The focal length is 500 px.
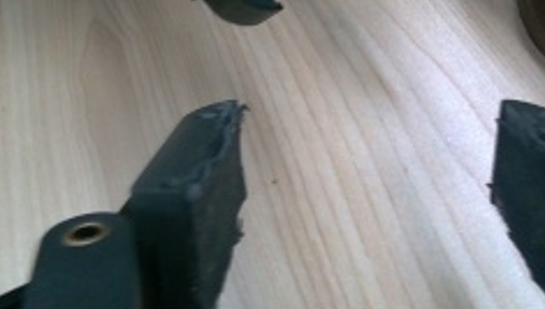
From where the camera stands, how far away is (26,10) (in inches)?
10.56

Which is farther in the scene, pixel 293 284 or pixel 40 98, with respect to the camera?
pixel 40 98

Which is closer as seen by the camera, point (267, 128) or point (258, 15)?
point (258, 15)

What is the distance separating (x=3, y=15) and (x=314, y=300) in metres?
0.222

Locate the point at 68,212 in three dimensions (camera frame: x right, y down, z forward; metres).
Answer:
(-0.078, 0.022, 0.206)

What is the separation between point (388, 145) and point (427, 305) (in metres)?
0.055

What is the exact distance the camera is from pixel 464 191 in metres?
0.161

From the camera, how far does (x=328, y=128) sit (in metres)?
0.186

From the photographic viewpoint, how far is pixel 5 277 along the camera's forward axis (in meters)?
0.202

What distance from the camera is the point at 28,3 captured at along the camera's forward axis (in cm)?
27.0

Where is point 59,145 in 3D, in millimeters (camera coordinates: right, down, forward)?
(-89, -5, 222)

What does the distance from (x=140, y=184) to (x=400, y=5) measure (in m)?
0.158

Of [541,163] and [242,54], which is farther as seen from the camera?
[242,54]

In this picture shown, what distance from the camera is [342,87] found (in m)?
0.192

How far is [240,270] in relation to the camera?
0.175 m

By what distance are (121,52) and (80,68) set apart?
21mm

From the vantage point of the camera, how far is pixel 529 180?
0.279 feet

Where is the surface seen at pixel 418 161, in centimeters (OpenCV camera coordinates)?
(5.1, 0.2, 17.1)

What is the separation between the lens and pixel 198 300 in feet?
0.256

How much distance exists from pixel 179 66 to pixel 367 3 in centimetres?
8.5

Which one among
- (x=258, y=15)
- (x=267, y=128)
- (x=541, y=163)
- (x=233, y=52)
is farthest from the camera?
(x=233, y=52)

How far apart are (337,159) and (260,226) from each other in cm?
3.6

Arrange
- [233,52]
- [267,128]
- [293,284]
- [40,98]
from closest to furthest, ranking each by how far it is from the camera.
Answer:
[293,284], [267,128], [233,52], [40,98]
